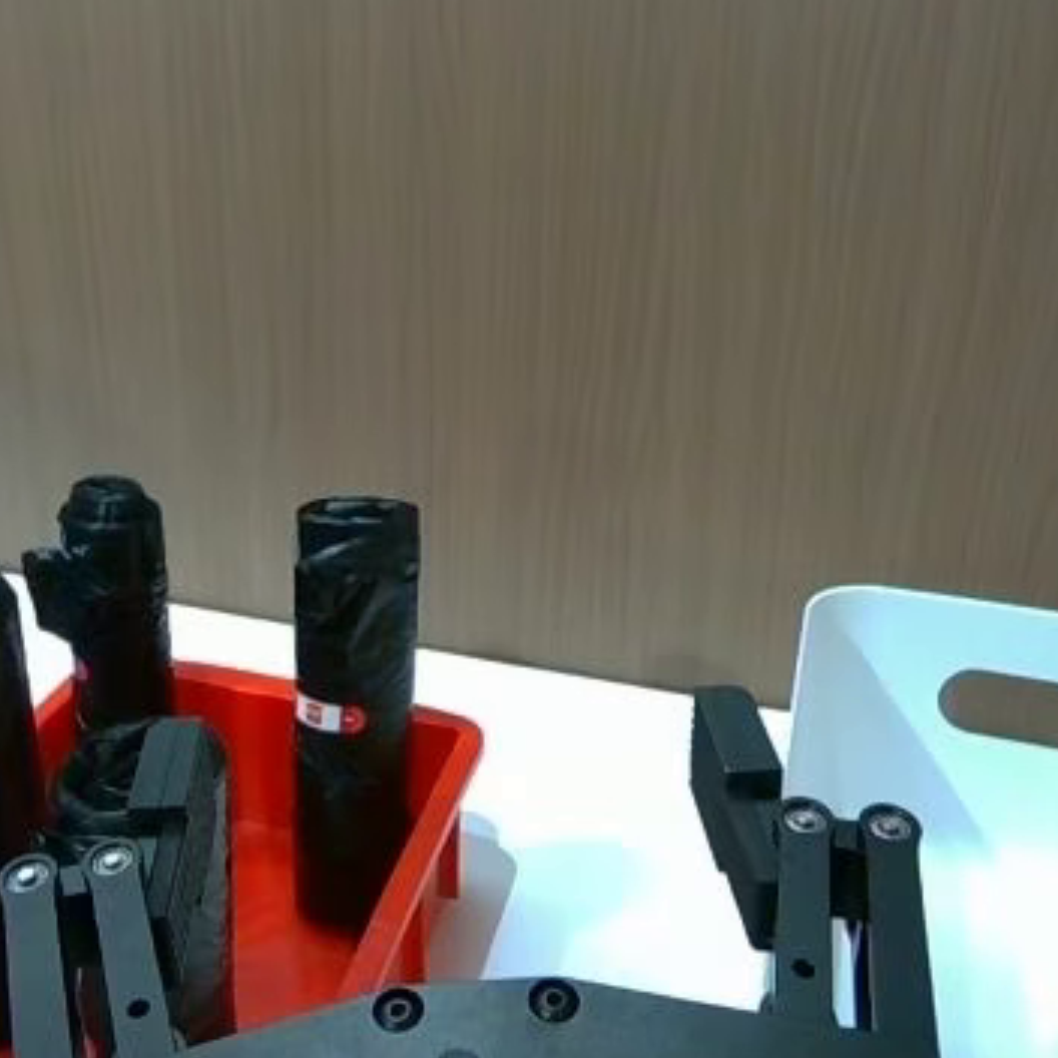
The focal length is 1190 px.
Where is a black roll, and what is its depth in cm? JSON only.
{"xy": [353, 539], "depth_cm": 41.9}
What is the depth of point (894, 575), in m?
0.561
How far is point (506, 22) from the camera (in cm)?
53.9
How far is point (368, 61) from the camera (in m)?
0.565
